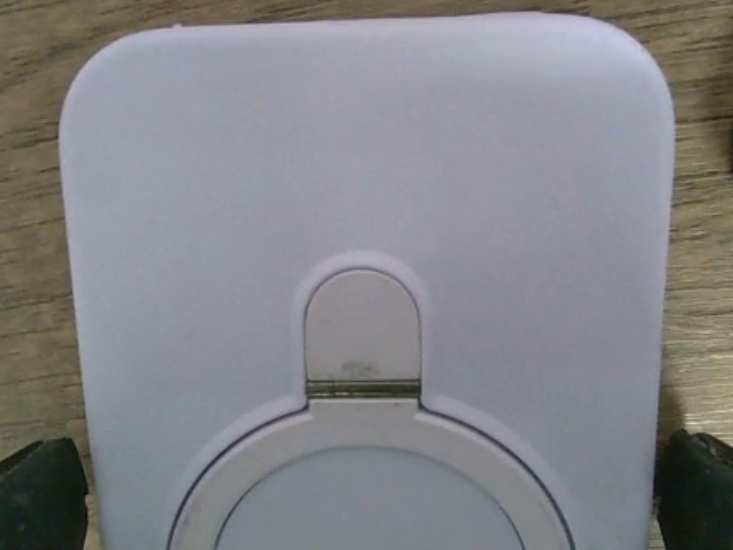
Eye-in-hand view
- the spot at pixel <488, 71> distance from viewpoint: 75 mm
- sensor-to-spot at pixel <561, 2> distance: 84 mm
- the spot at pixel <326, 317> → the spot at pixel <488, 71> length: 36 mm
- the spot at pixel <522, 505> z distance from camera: 87 mm
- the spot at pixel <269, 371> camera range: 85 mm
